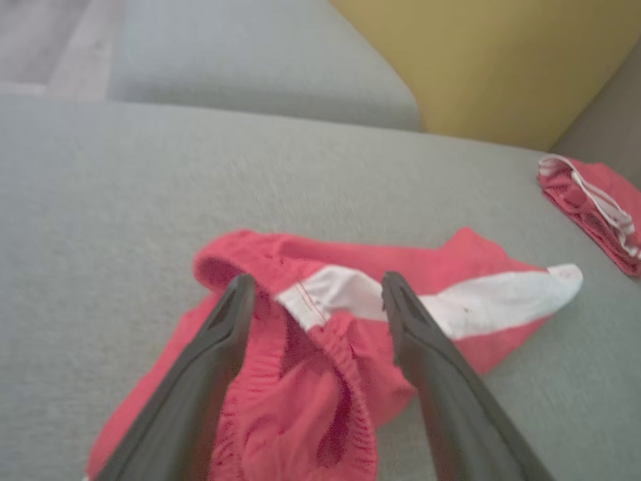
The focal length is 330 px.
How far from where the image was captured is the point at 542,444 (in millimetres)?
201

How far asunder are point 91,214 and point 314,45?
56.0cm

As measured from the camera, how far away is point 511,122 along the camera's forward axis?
65.1cm

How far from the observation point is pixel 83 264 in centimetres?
19.6

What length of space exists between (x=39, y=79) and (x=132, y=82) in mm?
791

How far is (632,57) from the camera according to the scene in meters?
0.62

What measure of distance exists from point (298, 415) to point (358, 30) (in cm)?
105.9

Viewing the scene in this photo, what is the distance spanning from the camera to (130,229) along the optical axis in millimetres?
221

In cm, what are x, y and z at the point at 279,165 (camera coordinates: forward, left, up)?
(31.3, 3.9, 7.1)

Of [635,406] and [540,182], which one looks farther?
[540,182]

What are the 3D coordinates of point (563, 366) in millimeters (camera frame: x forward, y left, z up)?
(242, -186, -96)

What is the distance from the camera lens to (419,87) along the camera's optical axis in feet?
2.38

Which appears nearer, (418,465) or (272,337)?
(272,337)

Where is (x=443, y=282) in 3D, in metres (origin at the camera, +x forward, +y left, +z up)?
(0.221, -0.083, -0.028)

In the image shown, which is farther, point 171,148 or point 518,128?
point 518,128

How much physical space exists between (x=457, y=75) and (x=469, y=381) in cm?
70.6

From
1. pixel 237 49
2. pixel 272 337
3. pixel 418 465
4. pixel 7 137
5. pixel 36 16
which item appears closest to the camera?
pixel 272 337

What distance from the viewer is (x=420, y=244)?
28.2cm

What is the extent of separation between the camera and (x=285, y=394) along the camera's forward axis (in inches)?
5.08

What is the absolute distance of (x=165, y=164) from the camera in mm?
277

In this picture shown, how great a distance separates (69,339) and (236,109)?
435mm

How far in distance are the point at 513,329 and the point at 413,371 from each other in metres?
0.17

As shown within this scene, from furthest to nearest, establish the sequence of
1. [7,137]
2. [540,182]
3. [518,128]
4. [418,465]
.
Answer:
[518,128], [540,182], [7,137], [418,465]
